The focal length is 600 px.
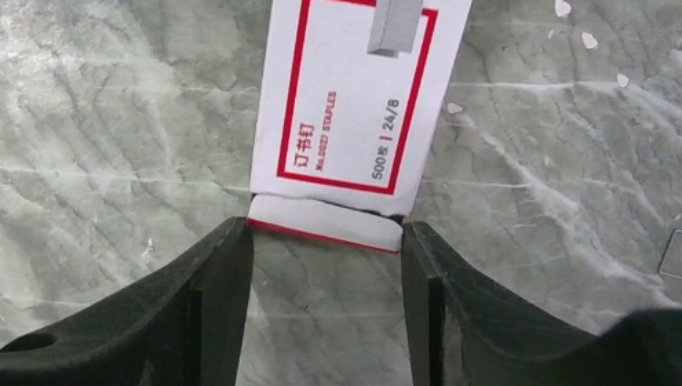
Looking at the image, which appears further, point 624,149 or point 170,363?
point 624,149

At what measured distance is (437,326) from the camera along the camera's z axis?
0.089 meters

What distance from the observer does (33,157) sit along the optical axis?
0.488 feet

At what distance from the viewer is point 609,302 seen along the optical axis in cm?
16.2

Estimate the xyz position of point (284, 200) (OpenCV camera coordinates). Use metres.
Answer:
(-0.013, 0.002, 0.143)

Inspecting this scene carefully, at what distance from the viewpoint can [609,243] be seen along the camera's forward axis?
0.516 feet

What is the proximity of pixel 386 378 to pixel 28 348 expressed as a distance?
11.0cm

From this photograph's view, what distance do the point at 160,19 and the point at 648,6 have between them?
118 mm

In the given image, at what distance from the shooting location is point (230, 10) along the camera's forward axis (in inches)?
5.53

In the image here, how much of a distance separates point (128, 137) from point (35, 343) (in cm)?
8.0

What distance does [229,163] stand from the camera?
15.0 centimetres

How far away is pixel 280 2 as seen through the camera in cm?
12.2

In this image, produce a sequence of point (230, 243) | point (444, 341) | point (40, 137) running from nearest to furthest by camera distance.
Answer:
point (444, 341) < point (230, 243) < point (40, 137)

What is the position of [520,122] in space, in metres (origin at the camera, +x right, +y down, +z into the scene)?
(0.045, -0.018, 0.149)

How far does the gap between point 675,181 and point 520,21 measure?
0.059m

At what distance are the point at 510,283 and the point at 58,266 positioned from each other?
0.118m

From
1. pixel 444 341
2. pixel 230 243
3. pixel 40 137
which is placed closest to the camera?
pixel 444 341

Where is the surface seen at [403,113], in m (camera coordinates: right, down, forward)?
(0.014, -0.018, 0.132)

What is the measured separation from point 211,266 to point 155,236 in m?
0.050

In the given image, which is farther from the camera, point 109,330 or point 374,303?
point 374,303

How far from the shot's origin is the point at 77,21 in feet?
0.461

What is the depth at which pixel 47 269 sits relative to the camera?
0.156 meters

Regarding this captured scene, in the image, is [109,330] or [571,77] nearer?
[109,330]
